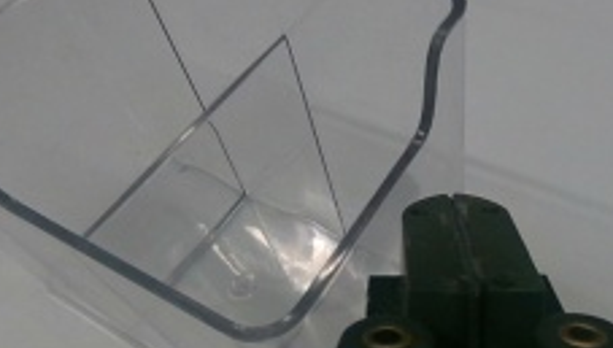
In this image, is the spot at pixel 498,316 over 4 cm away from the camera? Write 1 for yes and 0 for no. 1
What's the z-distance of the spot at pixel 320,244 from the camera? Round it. 7 in
